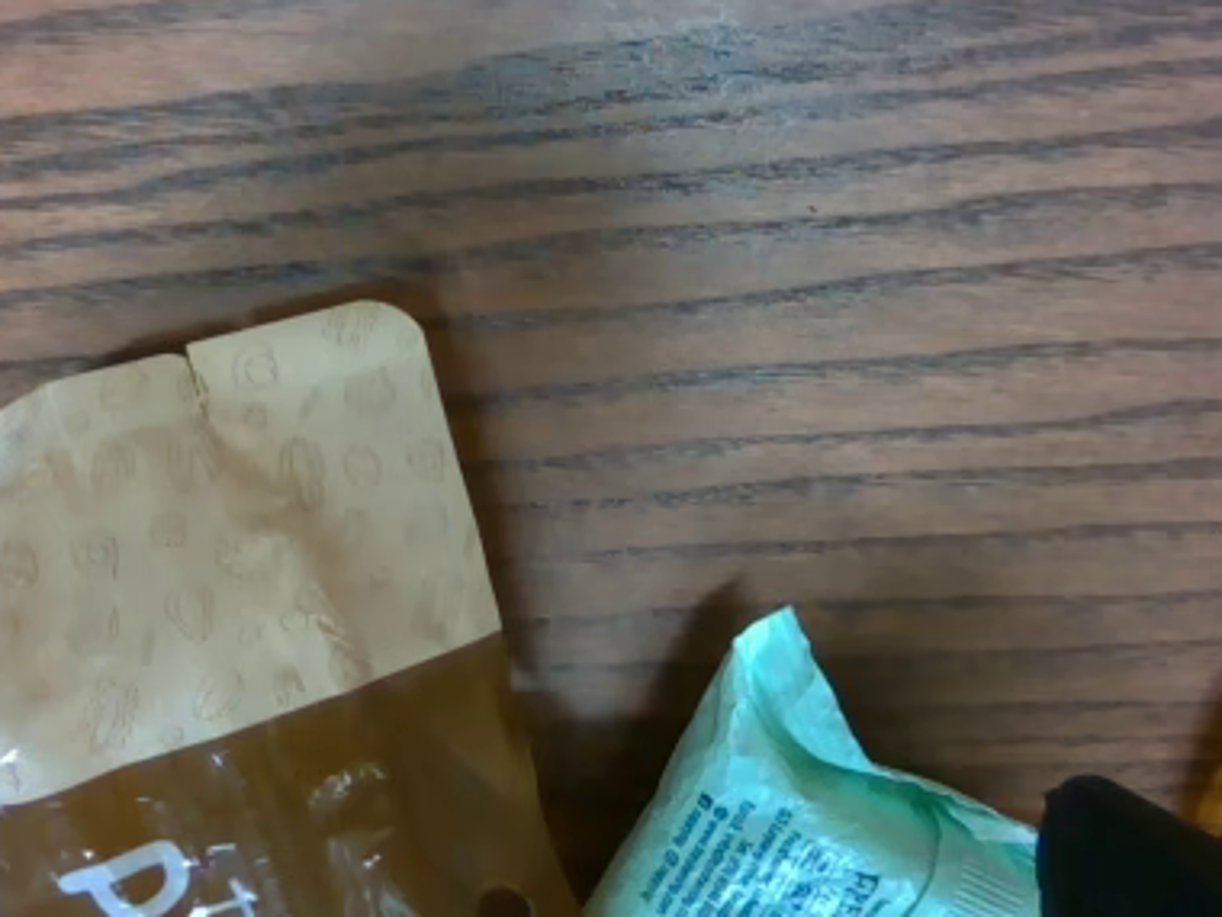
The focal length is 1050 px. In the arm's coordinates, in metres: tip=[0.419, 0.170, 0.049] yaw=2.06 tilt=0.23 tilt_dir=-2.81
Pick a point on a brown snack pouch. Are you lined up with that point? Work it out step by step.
Brown snack pouch: pixel (159, 619)
Where the gripper would land: (527, 612)
Offset right in the image ~ -0.043 m
Offset up in the image ~ 0.009 m
Image right, in the arm's axes = (cos(yaw), sin(yaw)) = (cos(2.06), sin(2.06)) = (-0.470, 0.883)
Image up, in the arm's axes = (-sin(yaw), cos(yaw)) = (-0.883, -0.470)
Move = offset right * image right + offset up * image up = -0.043 * (-0.470, 0.883) + 0.009 * (-0.883, -0.470) = (0.012, -0.042) m
Goal = tip + move = (0.419, 0.170) + (0.012, -0.042) = (0.431, 0.128) m
Length of the move = sqrt(0.012**2 + (-0.042)**2) = 0.044 m
Lined up (within 0.02 m)? 0.044 >= 0.02, so no
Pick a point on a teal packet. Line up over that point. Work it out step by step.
Teal packet: pixel (818, 886)
Where the gripper would land: (527, 612)
Offset right in the image ~ 0.034 m
Offset up in the image ~ -0.021 m
Image right, in the arm's axes = (cos(yaw), sin(yaw)) = (cos(2.06), sin(2.06)) = (-0.470, 0.883)
Image up, in the arm's axes = (-sin(yaw), cos(yaw)) = (-0.883, -0.470)
Move = offset right * image right + offset up * image up = 0.034 * (-0.470, 0.883) + (-0.021) * (-0.883, -0.470) = (0.003, 0.040) m
Goal = tip + move = (0.419, 0.170) + (0.003, 0.040) = (0.422, 0.210) m
Length of the move = sqrt(0.003**2 + 0.040**2) = 0.040 m
Lined up before the move (within 0.02 m)? 0.040 >= 0.02, so no
